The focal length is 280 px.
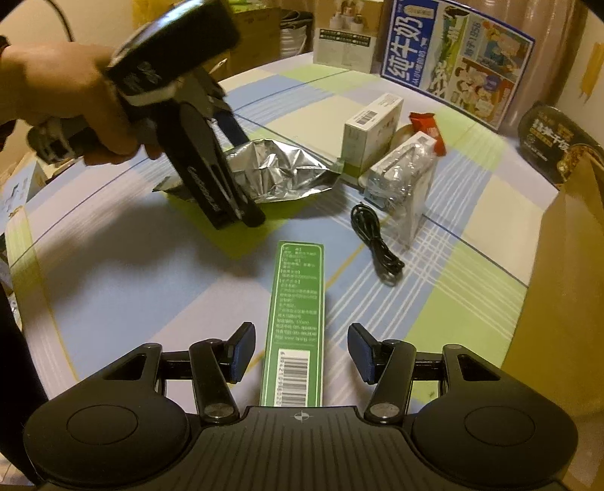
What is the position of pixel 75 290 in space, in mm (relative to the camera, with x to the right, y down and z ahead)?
(-219, 29, 211)

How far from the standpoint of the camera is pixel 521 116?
37.4 cm

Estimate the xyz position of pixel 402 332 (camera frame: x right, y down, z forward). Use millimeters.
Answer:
(78, 55, 204)

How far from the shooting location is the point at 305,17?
3.493 feet

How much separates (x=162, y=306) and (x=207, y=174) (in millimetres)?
113

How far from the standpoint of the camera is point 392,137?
12.37 inches

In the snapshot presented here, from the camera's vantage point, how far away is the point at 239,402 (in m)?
0.174

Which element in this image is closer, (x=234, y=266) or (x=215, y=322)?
(x=215, y=322)

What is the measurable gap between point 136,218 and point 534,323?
1.274 ft

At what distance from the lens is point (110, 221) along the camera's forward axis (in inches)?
10.13

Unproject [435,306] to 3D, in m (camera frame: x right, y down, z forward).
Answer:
(0.113, 0.038, 0.216)

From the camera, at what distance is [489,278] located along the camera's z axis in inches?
9.16

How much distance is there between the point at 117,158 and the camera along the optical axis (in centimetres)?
16.6

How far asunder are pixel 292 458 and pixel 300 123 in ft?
1.274

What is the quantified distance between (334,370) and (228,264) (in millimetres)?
121

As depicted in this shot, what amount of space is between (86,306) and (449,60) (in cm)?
64.5

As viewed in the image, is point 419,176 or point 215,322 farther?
point 419,176

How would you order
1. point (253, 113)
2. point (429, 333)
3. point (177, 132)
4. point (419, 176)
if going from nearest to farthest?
1. point (177, 132)
2. point (429, 333)
3. point (419, 176)
4. point (253, 113)

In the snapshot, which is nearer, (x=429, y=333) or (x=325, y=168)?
(x=429, y=333)

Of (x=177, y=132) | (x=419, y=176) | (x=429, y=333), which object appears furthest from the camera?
(x=419, y=176)

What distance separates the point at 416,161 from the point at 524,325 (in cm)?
18.8

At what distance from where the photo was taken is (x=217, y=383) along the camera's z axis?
6.8cm

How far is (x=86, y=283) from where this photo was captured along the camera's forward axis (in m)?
0.216
